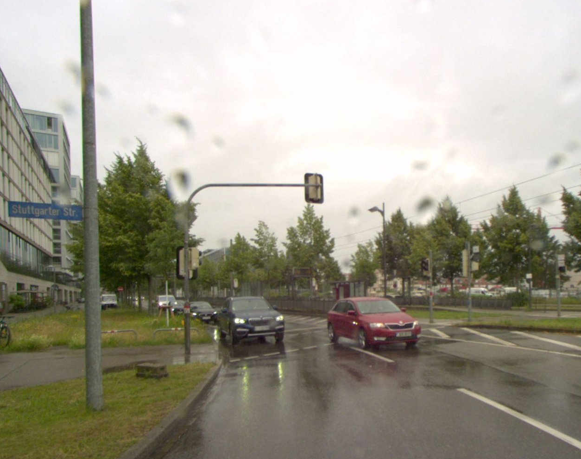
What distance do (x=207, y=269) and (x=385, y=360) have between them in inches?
2407

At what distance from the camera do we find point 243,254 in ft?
163

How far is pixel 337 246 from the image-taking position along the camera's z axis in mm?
31562

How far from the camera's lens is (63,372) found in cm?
1023

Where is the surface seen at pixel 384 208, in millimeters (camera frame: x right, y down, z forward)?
(5327, -1093, 23423)

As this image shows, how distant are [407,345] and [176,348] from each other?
25.4ft

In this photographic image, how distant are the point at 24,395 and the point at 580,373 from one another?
1009cm

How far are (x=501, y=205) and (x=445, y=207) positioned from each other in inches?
363

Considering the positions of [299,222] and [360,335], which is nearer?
[360,335]

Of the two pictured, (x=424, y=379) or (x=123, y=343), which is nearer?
(x=424, y=379)

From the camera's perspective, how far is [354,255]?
47570 millimetres

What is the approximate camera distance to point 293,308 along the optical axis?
35.2 metres

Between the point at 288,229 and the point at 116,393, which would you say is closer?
the point at 116,393

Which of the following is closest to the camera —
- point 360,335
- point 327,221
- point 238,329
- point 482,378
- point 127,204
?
point 482,378

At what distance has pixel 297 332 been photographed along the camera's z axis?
18.8m

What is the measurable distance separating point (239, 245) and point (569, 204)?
34.1 m

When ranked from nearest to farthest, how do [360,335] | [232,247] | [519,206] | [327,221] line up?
1. [360,335]
2. [327,221]
3. [519,206]
4. [232,247]

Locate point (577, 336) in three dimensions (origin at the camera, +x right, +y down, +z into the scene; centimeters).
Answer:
(870, 315, 1152)

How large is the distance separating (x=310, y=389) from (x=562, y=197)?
1463 inches

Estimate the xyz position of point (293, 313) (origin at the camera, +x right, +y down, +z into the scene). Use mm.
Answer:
(422, 6766, 33313)

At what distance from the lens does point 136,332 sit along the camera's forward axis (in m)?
17.6

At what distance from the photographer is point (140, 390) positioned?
772cm

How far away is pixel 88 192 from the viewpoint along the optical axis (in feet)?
19.7
